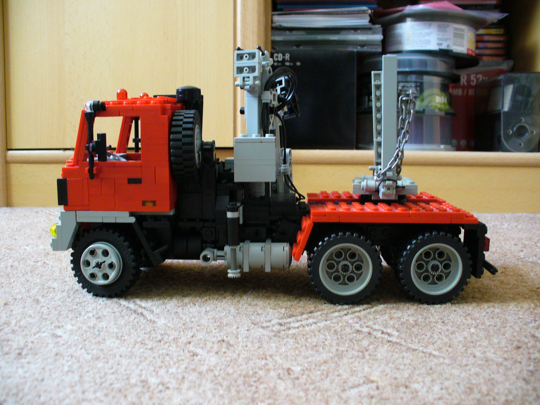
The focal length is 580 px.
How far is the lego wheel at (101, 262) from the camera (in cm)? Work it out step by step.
Endpoints: (70, 261), (139, 261)
Physical span ~ 4.3 cm
Apparent span = 139 - 70 = 69 px
Depth = focal length * physical span / apparent span = 580 * 4.3 / 69 = 36.1 cm
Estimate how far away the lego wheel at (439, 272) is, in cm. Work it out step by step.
Endpoints: (397, 267), (471, 267)
Physical span ~ 4.3 cm
Apparent span = 471 - 397 = 74 px
Depth = focal length * physical span / apparent span = 580 * 4.3 / 74 = 33.7 cm
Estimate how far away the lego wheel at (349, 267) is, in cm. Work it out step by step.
Endpoints: (307, 267), (382, 267)
Physical span ~ 4.4 cm
Apparent span = 382 - 307 = 75 px
Depth = focal length * physical span / apparent span = 580 * 4.4 / 75 = 34.0 cm
